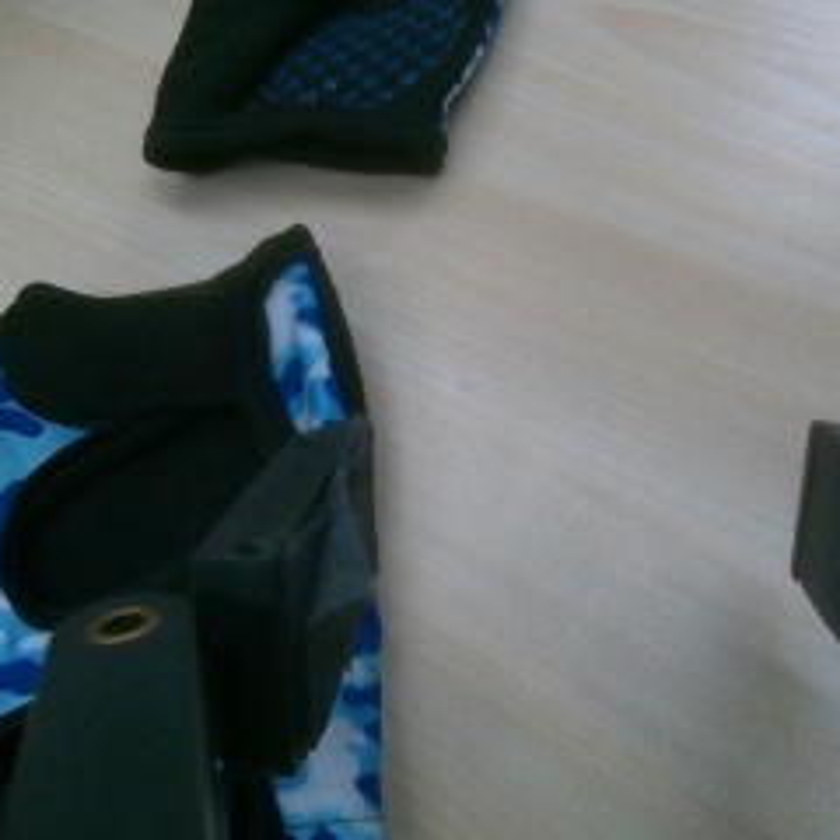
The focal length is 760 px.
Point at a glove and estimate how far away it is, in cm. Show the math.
Location: (320, 82)
Opposite edges: (162, 87), (463, 87)
Size in the image = 463 - 162 = 301 px
True size ≈ 7.0 cm
Distance = focal length · true size / size in the image = 760 · 7.0 / 301 = 17.7 cm
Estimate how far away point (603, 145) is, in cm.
17.4
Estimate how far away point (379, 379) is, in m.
0.150
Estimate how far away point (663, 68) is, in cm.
18.4
